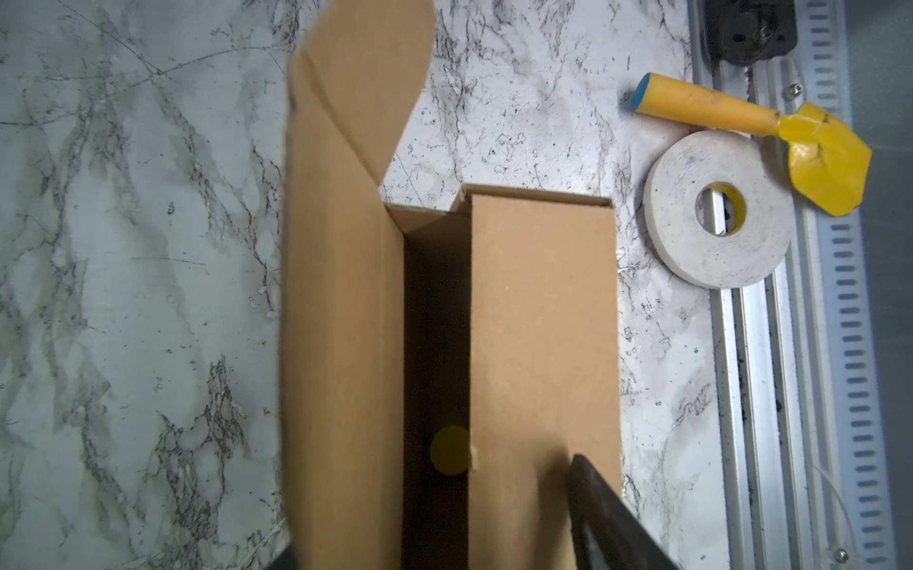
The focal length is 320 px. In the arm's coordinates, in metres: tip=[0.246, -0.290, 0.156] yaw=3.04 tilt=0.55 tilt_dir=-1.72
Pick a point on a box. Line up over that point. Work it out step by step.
Box: pixel (473, 313)
Spot straight below the gripper: (467, 477)
Offset right in the picture ≈ 0.001 m
Offset up in the picture ≈ 0.045 m
Picture right, in the arm's axes = (cos(yaw), sin(yaw)) = (cos(3.04), sin(3.04)) = (-0.995, 0.101)
Picture up, in the arm's axes = (-sin(yaw), cos(yaw)) = (-0.101, -0.995)
Move = offset right × picture right + offset up × picture up = 0.001 × (-0.995, 0.101) + 0.045 × (-0.101, -0.995) = (-0.006, -0.045) m
New position = tip + move = (0.246, -0.290) + (-0.006, -0.045) = (0.240, -0.335) m
Length of the move = √((-0.006)² + (-0.045)²) = 0.045 m
Lined up before the move (within 0.02 m)? 0.045 ≥ 0.02, so no
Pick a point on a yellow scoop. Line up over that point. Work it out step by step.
Yellow scoop: pixel (829, 155)
Spot straight below the gripper: (467, 477)
Offset right in the picture ≈ 0.277 m
Offset up in the picture ≈ 0.161 m
Picture right, in the arm's axes = (cos(yaw), sin(yaw)) = (cos(3.04), sin(3.04)) = (-0.995, 0.101)
Picture up, in the arm's axes = (-sin(yaw), cos(yaw)) = (-0.101, -0.995)
Move = offset right × picture right + offset up × picture up = 0.277 × (-0.995, 0.101) + 0.161 × (-0.101, -0.995) = (-0.292, -0.132) m
New position = tip + move = (0.246, -0.290) + (-0.292, -0.132) = (-0.046, -0.422) m
Length of the move = √((-0.292)² + (-0.132)²) = 0.320 m
Lined up before the move (within 0.02 m)? 0.320 ≥ 0.02, so no
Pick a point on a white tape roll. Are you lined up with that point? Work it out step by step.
White tape roll: pixel (714, 159)
Spot straight below the gripper: (467, 477)
Offset right in the picture ≈ 0.201 m
Offset up in the picture ≈ 0.164 m
Picture right, in the arm's axes = (cos(yaw), sin(yaw)) = (cos(3.04), sin(3.04)) = (-0.995, 0.101)
Picture up, in the arm's axes = (-sin(yaw), cos(yaw)) = (-0.101, -0.995)
Move = offset right × picture right + offset up × picture up = 0.201 × (-0.995, 0.101) + 0.164 × (-0.101, -0.995) = (-0.217, -0.143) m
New position = tip + move = (0.246, -0.290) + (-0.217, -0.143) = (0.029, -0.433) m
Length of the move = √((-0.217)² + (-0.143)²) = 0.260 m
Lined up (within 0.02 m)? 0.260 ≥ 0.02, so no
